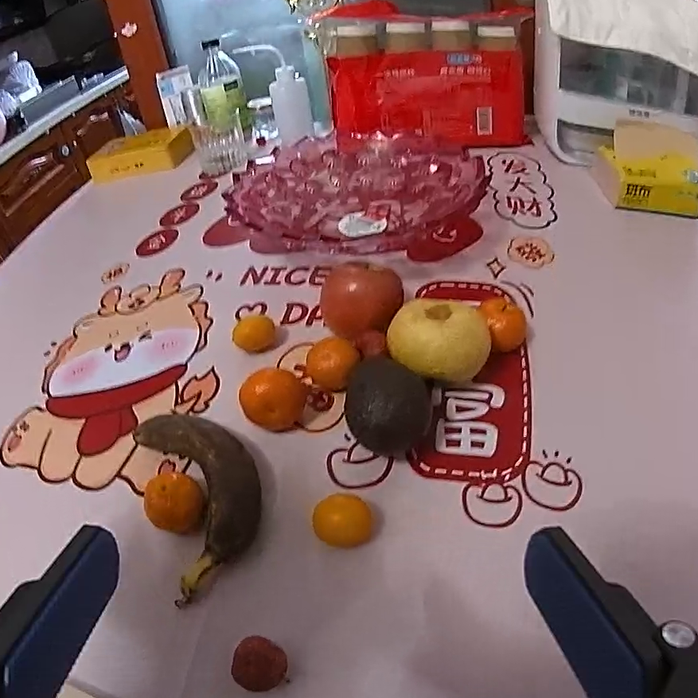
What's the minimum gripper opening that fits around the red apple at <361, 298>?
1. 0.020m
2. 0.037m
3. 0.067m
3

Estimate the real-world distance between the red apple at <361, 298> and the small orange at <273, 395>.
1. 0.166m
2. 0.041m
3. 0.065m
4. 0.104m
4

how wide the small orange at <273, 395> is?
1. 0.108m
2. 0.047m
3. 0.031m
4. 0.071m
2

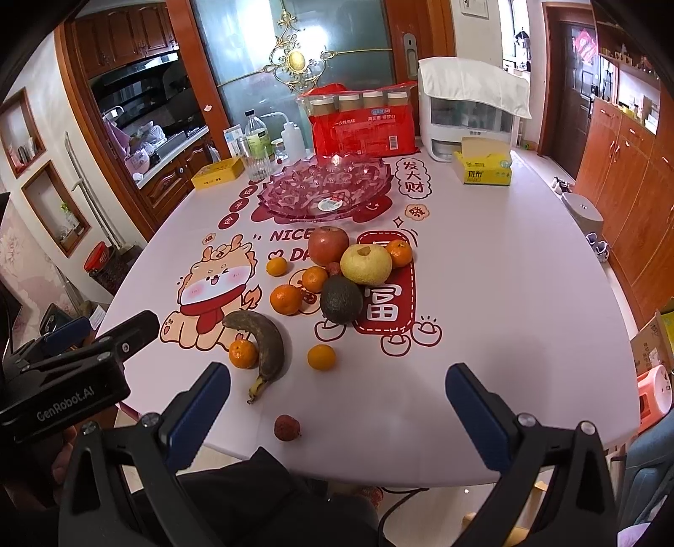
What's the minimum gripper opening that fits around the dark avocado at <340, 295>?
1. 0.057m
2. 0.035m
1

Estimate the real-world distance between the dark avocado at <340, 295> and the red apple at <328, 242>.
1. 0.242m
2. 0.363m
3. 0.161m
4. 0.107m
4

